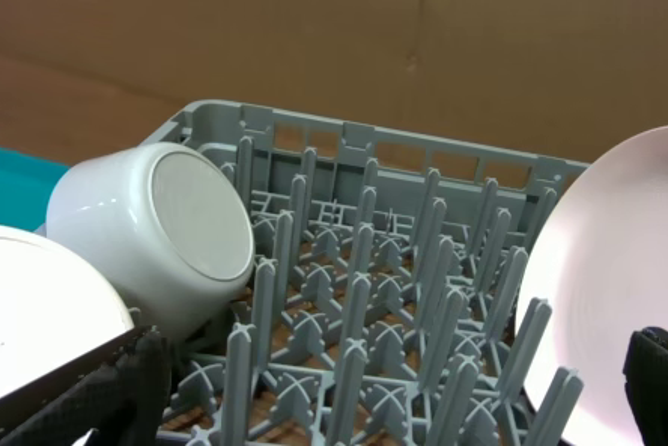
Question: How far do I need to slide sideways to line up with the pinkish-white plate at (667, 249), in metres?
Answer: 0.157m right, more or less.

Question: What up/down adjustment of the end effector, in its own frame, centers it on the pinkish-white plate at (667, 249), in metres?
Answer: You'd move 0.088m down.

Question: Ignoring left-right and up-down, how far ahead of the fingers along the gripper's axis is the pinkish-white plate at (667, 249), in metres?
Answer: 0.169m from the fingertips.

